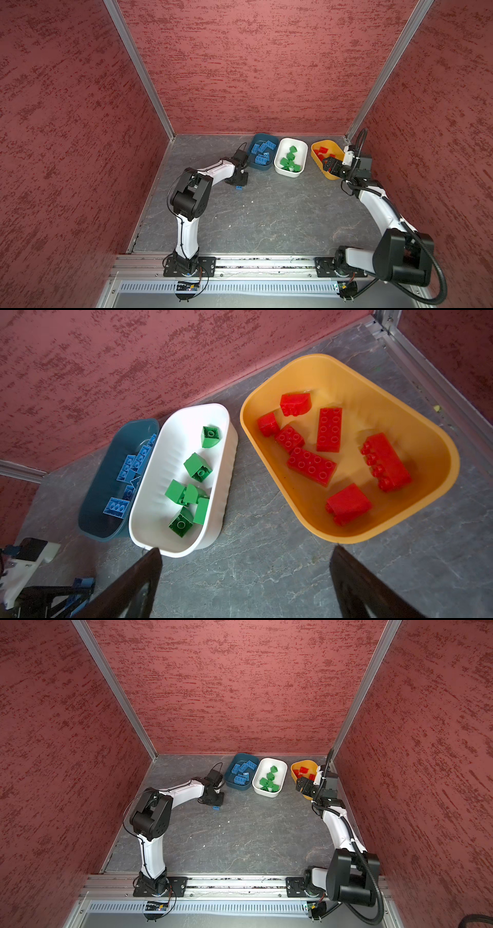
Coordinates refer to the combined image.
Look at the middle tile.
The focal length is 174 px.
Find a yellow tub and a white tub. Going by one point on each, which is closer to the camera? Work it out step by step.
Yellow tub: pixel (400, 416), depth ≈ 20.0 cm
White tub: pixel (149, 518), depth ≈ 32.1 cm
Comparison: 20.0 < 32.1
Answer: yellow tub
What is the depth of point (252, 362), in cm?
41.8
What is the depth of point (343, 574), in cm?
8.2
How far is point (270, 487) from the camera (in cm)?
28.9
